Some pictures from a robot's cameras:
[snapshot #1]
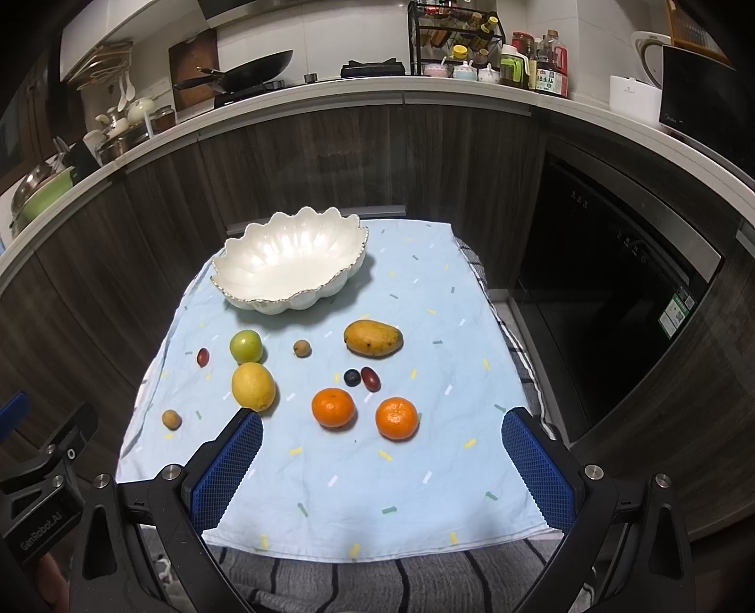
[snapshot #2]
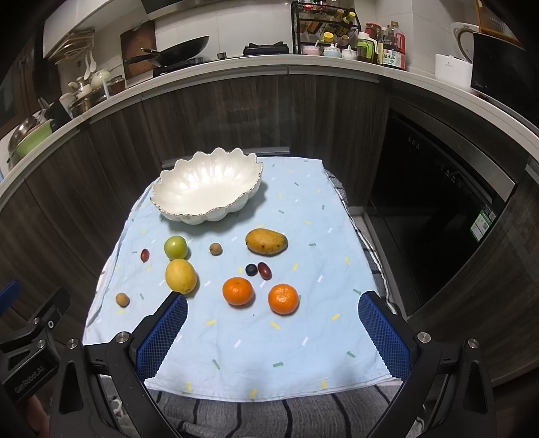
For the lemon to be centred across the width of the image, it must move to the right.
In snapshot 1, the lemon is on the left.
